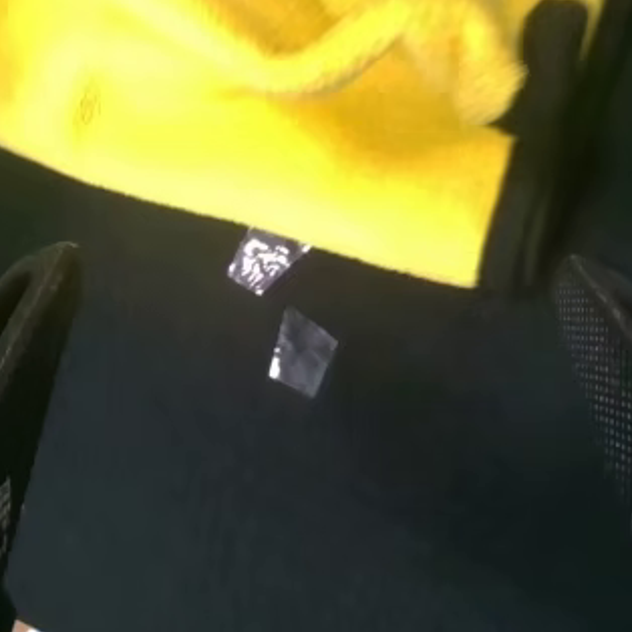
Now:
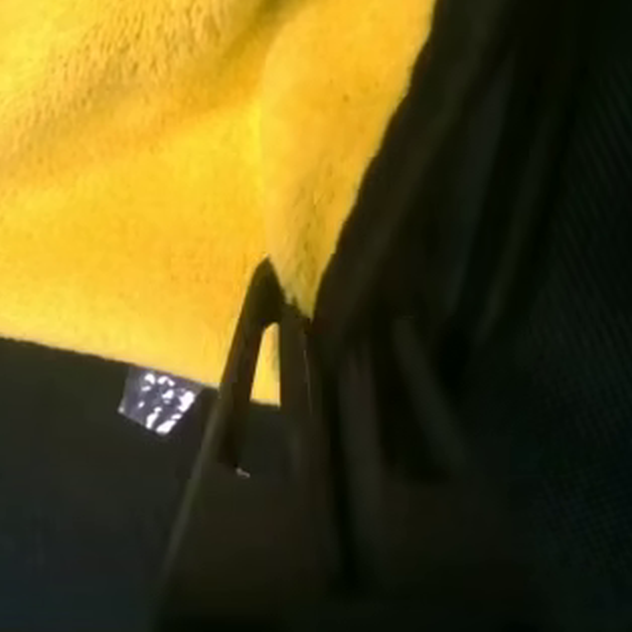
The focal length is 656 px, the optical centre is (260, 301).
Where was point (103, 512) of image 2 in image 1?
[205, 349]
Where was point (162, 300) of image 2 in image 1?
[289, 181]
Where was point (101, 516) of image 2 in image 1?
[203, 352]
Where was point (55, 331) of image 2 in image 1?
[206, 197]
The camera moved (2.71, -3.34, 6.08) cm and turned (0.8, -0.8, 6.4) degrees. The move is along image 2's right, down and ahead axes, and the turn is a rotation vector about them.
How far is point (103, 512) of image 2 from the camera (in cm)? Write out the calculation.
Same point in image 1: (205, 349)
Lens distortion: small
Without the rotation = (205, 349) rotated by (-0.8, 0.8, -6.4) degrees = (220, 363)
Parallax in y = 363 - 512 = -149 px
Pixels from centre = 363 - 301 = 62 px
Depth = (focal length * move down - pixels from centre * move ahead) / parallax = (656 * (-3.34) - 62 * 6.08) / (-149) = (-2191.04 - 376.96) / (-149) = -2568 / (-149) = 17.2 cm
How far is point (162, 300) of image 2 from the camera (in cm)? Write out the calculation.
Same point in image 1: (289, 181)
Lens distortion: small
Without the rotation = (289, 181) rotated by (-0.8, 0.8, -6.4) degrees = (285, 187)
Parallax in x = 285 - 162 = 123 px
Pixels from centre = 285 - 260 = 25 px
Depth = (focal length * move right - pixels from centre * move ahead) / parallax = (656 * 2.71 - 25 * 6.08) / 123 = (1777.76 - 152) / 123 = 1625.76 / 123 = 13.2 cm
